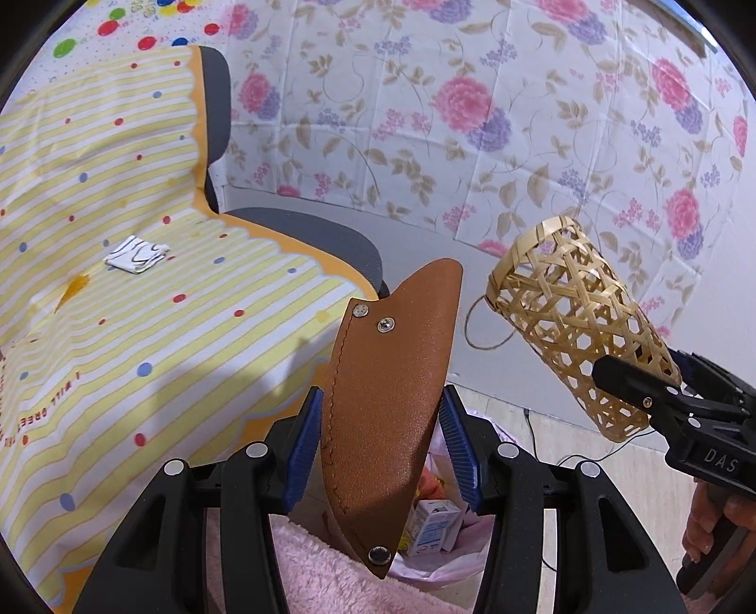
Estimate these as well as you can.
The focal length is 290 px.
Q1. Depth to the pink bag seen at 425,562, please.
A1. 0.361 metres

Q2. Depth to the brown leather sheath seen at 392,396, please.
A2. 0.115 metres

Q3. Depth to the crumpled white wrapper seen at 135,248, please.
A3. 0.308 metres

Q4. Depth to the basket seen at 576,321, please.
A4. 0.132 metres

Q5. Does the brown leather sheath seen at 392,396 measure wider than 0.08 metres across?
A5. No

